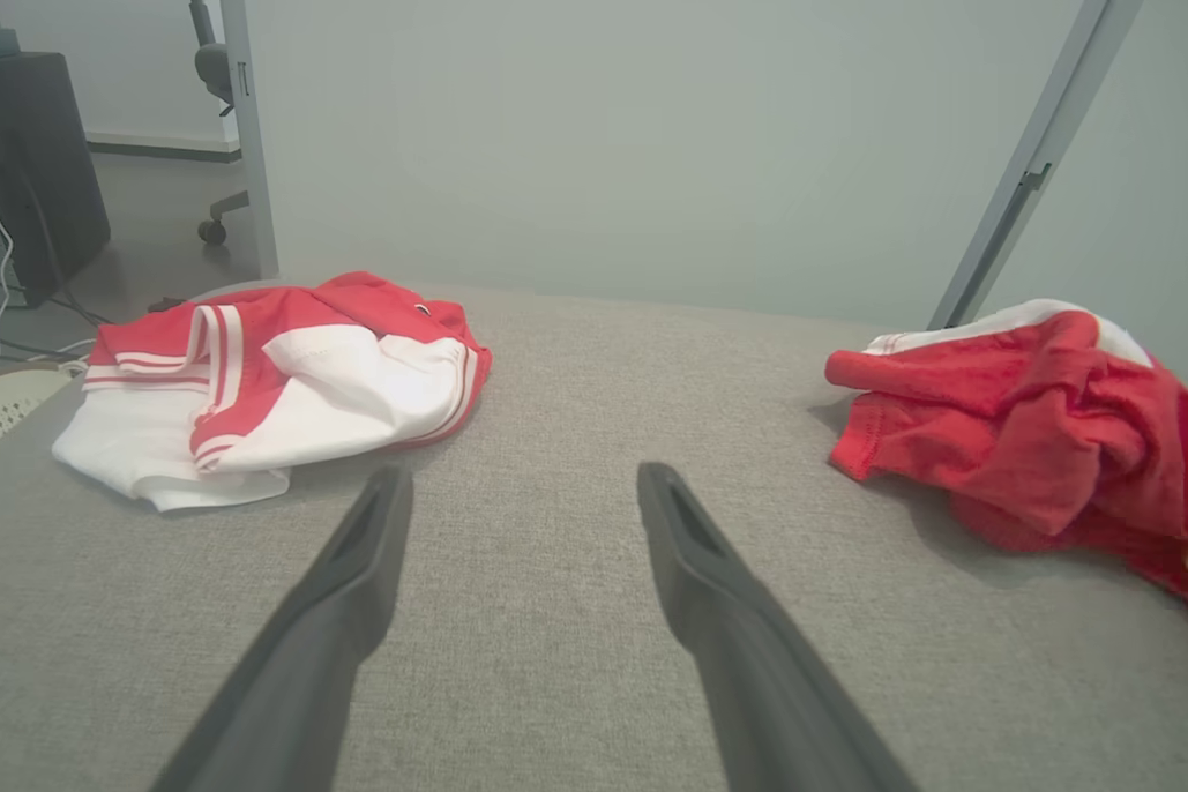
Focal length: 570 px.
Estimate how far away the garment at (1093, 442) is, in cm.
25.4
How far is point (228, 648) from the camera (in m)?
0.202
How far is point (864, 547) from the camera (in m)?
0.263
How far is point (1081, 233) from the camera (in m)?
0.717
